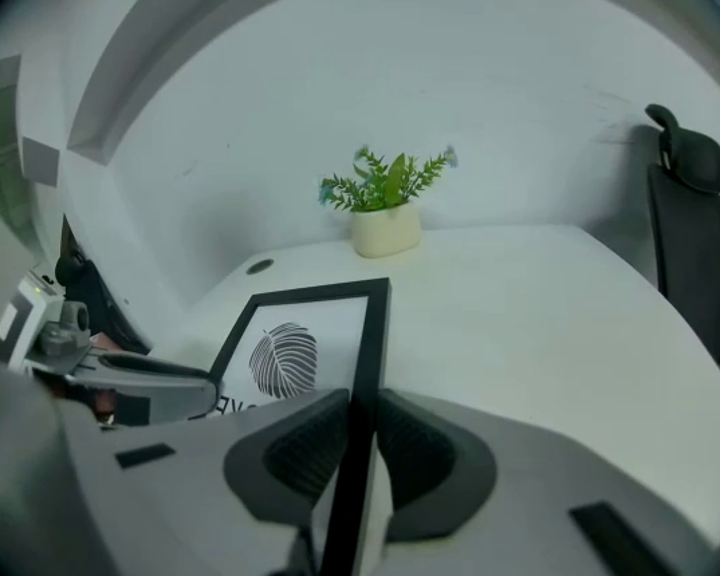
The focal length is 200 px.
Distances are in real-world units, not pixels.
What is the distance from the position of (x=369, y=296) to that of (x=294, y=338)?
0.216 ft

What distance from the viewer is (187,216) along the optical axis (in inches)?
19.84

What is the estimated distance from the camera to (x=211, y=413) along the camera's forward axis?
0.414 ft

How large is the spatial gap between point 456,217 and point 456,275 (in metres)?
0.205

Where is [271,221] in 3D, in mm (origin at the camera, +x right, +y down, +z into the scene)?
(-225, -169, 478)

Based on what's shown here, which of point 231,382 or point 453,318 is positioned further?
point 453,318

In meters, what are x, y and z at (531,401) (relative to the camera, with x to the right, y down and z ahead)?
(0.132, 0.087, 0.115)

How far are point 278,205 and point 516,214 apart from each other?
0.551 m

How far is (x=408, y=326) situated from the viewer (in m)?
0.209

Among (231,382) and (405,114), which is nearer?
(231,382)

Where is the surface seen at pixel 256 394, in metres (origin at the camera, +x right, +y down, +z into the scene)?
(-0.078, 0.081, 0.133)

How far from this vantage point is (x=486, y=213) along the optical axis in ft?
1.254

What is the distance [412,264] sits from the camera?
30.7 centimetres

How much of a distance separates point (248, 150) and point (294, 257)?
10.92 inches

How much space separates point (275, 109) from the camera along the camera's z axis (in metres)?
0.319

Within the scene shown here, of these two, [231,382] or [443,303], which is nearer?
[231,382]

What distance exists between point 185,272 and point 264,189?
1.740ft

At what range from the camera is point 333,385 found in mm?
124

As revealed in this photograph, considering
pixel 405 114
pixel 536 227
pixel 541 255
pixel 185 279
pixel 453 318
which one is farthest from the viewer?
pixel 185 279

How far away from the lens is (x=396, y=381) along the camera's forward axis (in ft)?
0.526

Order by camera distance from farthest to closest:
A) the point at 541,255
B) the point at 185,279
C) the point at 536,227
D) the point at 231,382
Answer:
the point at 185,279, the point at 536,227, the point at 541,255, the point at 231,382

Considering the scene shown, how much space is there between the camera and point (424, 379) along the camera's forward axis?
0.156 m

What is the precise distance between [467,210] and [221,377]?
1.596ft
